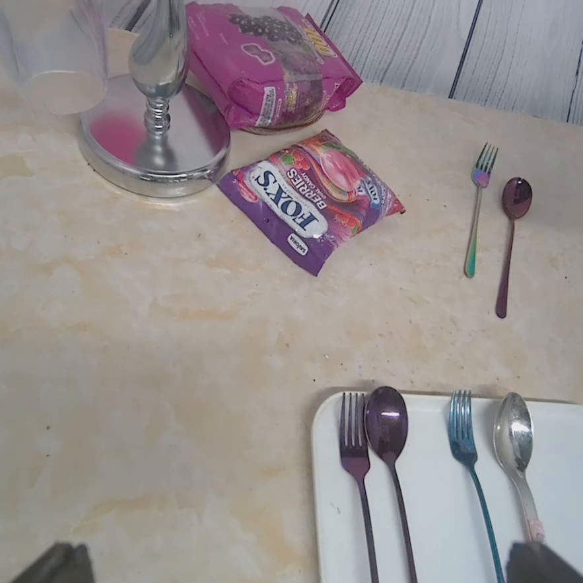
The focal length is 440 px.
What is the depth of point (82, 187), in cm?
39.2
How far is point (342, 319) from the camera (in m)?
0.400
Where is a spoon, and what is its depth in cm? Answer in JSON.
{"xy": [517, 193], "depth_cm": 53.2}
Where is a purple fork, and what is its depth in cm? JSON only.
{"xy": [355, 457], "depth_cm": 33.2}
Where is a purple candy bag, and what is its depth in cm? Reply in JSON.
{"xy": [271, 69], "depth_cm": 42.9}
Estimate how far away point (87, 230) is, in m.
0.372
